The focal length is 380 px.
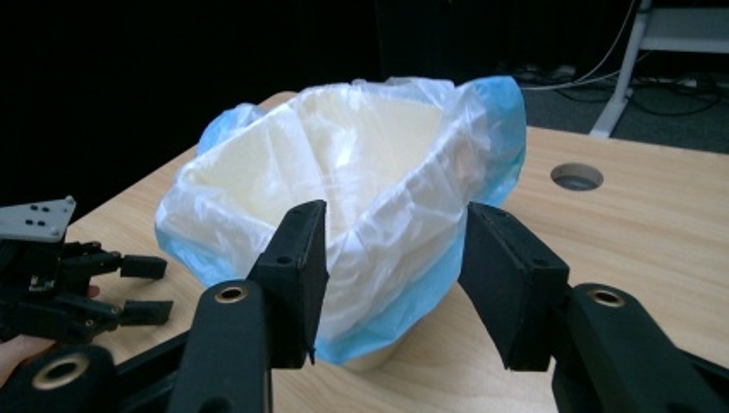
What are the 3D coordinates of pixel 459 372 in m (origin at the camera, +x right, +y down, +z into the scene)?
(0.069, 0.119, 0.266)

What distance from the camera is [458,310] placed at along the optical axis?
0.996 ft

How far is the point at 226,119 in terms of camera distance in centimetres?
31.6

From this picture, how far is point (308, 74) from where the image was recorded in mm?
1431

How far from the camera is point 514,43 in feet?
6.605

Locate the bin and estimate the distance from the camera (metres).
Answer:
(344,181), 0.336 metres

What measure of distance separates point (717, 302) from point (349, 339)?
0.273 metres

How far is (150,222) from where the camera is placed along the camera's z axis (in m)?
0.481

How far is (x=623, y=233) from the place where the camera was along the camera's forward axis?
0.331m

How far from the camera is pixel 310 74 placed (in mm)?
1442

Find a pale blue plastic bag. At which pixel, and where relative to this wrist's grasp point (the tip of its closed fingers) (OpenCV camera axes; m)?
[447,172], offset (0.042, -0.027, 0.113)

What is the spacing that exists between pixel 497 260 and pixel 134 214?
539mm

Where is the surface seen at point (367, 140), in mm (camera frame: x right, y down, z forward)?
(3, -56, 321)

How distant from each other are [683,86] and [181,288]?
6.938 ft

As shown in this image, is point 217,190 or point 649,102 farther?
point 649,102

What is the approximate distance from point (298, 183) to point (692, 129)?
1738 millimetres

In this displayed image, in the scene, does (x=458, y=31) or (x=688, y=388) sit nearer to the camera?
(x=688, y=388)

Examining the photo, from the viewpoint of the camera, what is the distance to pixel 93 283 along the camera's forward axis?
0.409m

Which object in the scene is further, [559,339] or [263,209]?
[263,209]
